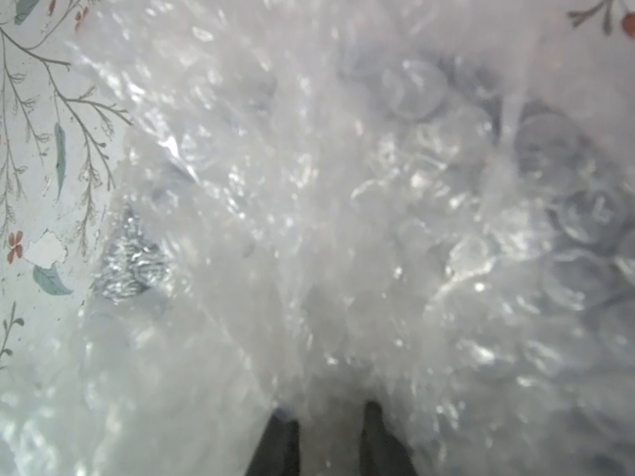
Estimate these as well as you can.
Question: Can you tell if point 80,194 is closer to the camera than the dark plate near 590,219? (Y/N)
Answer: N

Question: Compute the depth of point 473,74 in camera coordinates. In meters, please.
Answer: approximately 0.101 meters

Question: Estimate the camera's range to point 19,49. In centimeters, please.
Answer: approximately 23.1 centimeters

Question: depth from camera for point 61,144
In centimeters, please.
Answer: approximately 19.8 centimeters

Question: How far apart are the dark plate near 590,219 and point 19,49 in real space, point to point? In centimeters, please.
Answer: approximately 27.7 centimeters

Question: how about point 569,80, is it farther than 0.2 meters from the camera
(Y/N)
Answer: N

